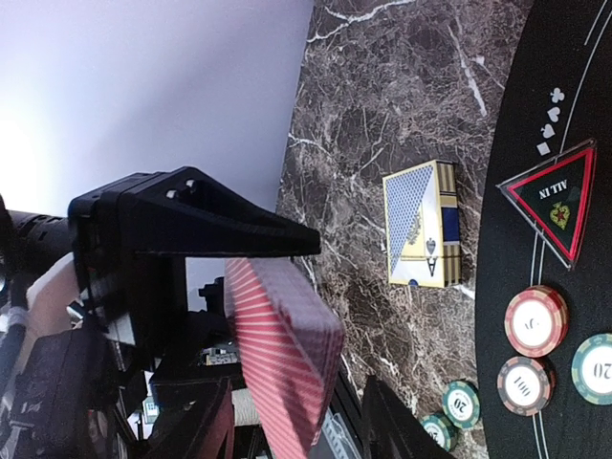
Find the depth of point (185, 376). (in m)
0.139 metres.
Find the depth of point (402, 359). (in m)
0.275 metres.
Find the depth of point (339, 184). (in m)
0.384 metres.
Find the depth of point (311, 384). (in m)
0.095 metres.
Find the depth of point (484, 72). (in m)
0.183 metres.
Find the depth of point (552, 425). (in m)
0.130 metres.
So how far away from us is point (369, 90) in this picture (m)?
0.315 metres.
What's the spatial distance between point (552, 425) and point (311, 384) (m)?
0.167 metres.
